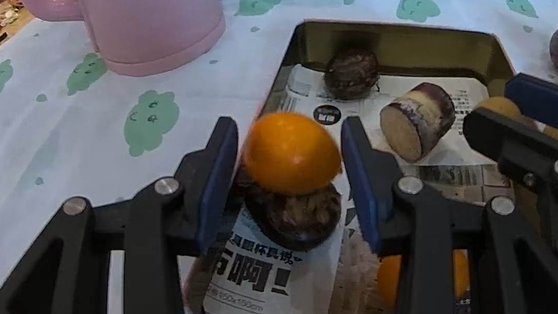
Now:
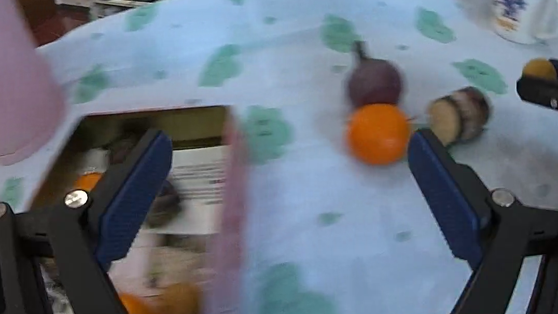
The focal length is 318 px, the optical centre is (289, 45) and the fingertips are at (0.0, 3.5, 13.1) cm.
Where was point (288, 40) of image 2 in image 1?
out of view
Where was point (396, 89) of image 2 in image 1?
out of view
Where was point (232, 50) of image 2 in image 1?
out of view
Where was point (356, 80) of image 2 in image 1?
out of view
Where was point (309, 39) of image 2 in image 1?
out of view
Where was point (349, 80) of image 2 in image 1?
[556, 37]
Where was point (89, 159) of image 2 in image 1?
[296, 77]
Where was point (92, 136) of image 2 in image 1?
[304, 48]
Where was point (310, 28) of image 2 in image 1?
out of view
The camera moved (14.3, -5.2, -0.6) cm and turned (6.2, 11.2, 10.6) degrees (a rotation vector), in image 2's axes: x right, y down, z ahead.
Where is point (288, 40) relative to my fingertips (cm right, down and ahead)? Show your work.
In image 1: out of view, so can't triangulate
Depth ≈ 37.5 cm
Right of the camera = (x - centre x) · depth / focal length = (288 - 289) · 37.5 / 318 = -0.1 cm
Down from the camera = (y - centre y) · depth / focal length = (40 - 45) · 37.5 / 318 = -0.6 cm
From the fingertips = (right, down, depth) - fingertips = (-0.1, -0.6, 37.5) - (0.0, 3.5, 13.1) = (-0.1, -4.1, 24.4) cm
If I closed now, would that point be between the fingertips? no
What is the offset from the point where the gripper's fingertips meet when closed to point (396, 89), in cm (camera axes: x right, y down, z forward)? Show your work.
In image 1: out of view, so can't triangulate
Depth ≈ 23.7 cm
Right of the camera ≈ 8.5 cm
Down from the camera ≈ 3.5 cm
From the fingertips = (right, down, depth) - fingertips = (8.5, 3.5, 23.7) - (0.0, 3.5, 13.1) = (8.5, 0.0, 10.6) cm
If I closed now, would that point be between the fingertips? no
